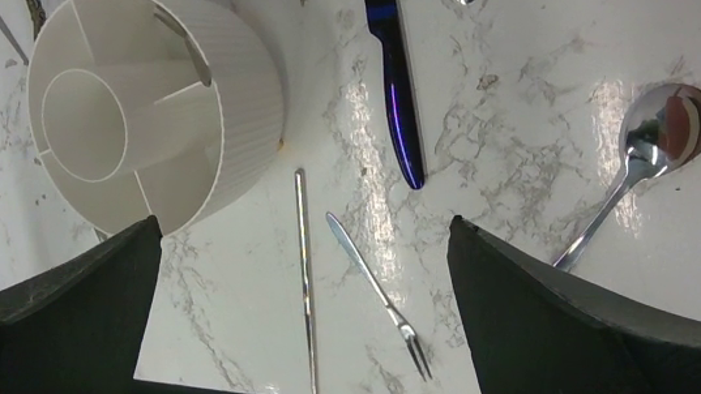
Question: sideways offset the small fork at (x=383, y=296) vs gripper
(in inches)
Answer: 2.2 inches to the right

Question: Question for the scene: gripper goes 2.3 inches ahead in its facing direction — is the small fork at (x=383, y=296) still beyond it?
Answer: yes

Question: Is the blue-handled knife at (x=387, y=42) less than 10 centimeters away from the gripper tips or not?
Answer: no

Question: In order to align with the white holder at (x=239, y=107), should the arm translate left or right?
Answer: left

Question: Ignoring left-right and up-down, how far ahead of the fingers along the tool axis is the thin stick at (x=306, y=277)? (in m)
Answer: 0.098 meters

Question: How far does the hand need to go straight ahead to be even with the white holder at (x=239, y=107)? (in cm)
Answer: 12.0 centimeters

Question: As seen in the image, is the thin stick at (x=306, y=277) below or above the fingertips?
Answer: below

